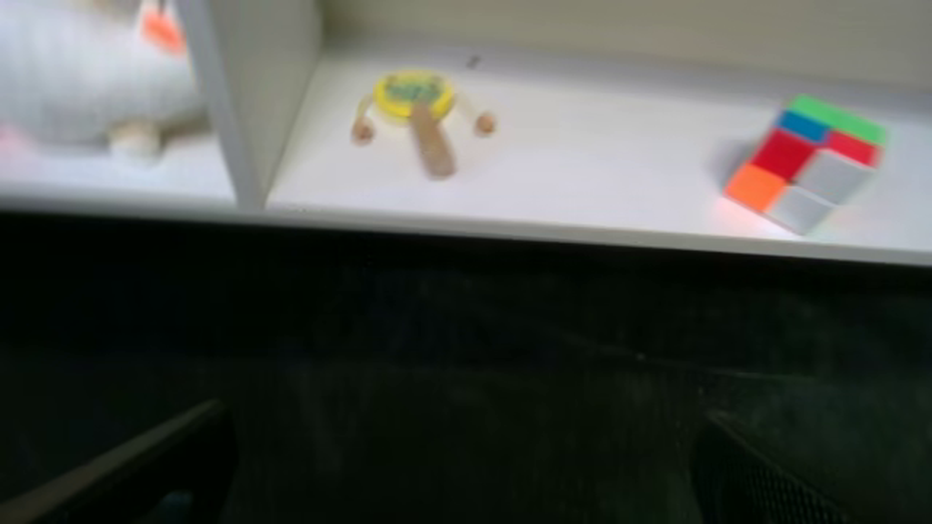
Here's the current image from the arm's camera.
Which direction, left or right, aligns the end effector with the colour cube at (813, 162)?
For the colour cube at (813, 162), it's right.

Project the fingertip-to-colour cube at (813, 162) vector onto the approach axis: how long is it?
I'd say 17.2 centimetres.

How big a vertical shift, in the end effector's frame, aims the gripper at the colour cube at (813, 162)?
About 0.5 centimetres up.

